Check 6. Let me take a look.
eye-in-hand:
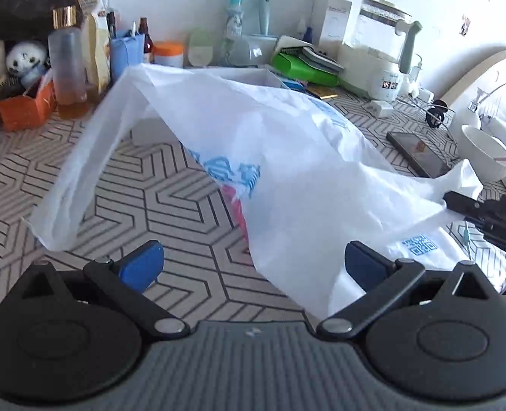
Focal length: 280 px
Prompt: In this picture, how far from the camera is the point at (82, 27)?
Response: 31.7 cm.

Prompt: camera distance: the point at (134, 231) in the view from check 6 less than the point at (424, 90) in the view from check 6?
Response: Yes.

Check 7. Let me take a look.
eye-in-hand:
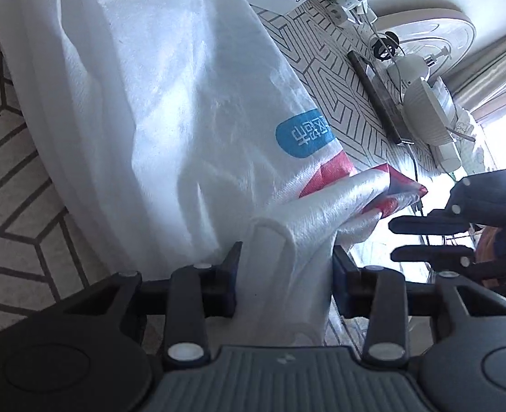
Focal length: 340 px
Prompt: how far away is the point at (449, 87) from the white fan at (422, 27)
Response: 152.7 cm.

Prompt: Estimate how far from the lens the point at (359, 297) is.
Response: 9.9 cm.

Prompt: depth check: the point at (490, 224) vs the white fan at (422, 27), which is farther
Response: The white fan at (422, 27).

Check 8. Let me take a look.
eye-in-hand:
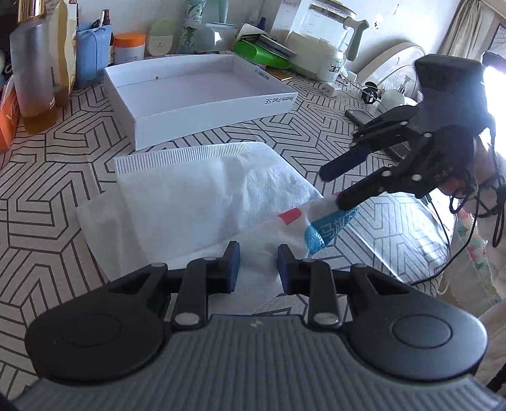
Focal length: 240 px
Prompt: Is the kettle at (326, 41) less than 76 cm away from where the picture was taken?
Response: Yes.

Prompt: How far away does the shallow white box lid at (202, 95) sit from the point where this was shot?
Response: 35.1 cm.

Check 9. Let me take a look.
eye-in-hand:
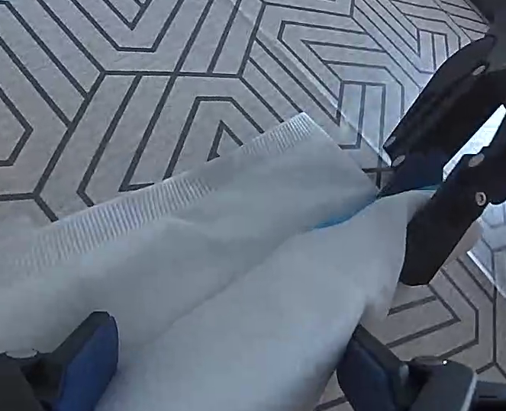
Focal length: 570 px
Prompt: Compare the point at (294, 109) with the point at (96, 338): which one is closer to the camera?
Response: The point at (96, 338).

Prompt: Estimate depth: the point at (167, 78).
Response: 23.2 cm.

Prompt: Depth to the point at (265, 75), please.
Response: 26.2 cm.

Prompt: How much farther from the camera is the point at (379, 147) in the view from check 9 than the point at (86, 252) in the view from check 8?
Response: 12.8 cm.

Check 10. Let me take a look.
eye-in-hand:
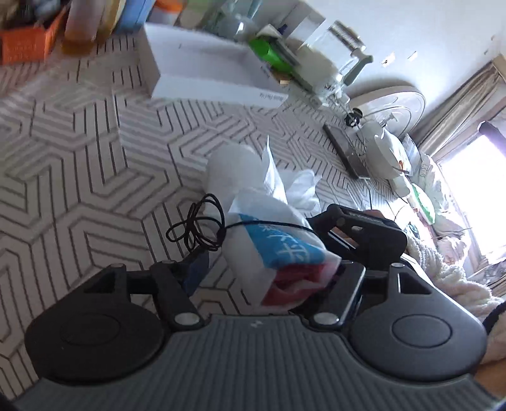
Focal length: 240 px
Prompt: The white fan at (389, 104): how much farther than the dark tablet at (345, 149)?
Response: 73.2 cm.

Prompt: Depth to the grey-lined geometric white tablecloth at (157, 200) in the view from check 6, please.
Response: 29.8 cm.

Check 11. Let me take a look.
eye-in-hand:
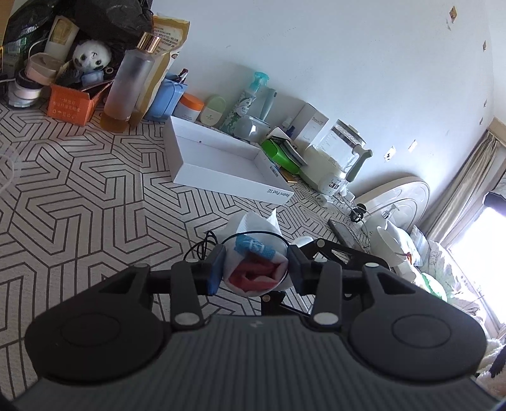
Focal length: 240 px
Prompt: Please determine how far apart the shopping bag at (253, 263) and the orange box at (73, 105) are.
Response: 38.0 cm.

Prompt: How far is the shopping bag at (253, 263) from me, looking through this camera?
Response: 13.1 cm.

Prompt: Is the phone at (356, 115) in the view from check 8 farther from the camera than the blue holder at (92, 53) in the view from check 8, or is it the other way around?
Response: The phone.

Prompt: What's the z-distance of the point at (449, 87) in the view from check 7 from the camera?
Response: 234.4 cm.

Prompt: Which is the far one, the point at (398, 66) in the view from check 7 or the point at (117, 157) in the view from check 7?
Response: The point at (398, 66) in the view from check 7.

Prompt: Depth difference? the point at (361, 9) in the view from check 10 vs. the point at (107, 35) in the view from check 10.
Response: 34.2 cm.

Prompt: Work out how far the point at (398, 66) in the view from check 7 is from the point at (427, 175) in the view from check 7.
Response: 25.8 cm.

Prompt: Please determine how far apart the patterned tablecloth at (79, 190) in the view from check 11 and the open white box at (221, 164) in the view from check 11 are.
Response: 32.3 cm.

